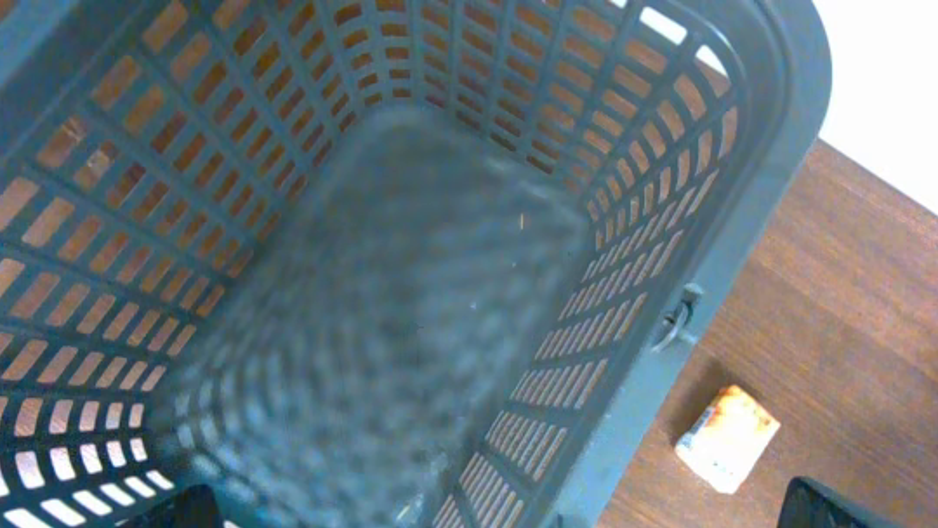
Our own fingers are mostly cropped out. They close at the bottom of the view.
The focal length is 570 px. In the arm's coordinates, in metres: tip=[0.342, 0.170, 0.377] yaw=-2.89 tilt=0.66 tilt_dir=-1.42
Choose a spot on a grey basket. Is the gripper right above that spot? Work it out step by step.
Grey basket: pixel (389, 363)
Spot straight below the gripper: (467, 446)
Gap right in the picture: about -0.065 m
Gap up in the picture: about 0.065 m
Picture right, in the arm's axes = (cos(yaw), sin(yaw)) = (cos(-2.89), sin(-2.89)) = (-0.969, -0.249)
Picture up, in the arm's axes = (-sin(yaw), cos(yaw)) = (0.249, -0.969)
Move = gap right * picture right + gap up * picture up = -0.065 * (-0.969, -0.249) + 0.065 * (0.249, -0.969) = (0.079, -0.047) m
Goal = tip + move = (0.342, 0.170) + (0.079, -0.047) = (0.421, 0.123) m
Length of the move = sqrt(0.079^2 + (-0.047)^2) = 0.092 m
Lined up (within 0.02 m)? 0.092 >= 0.02, so no
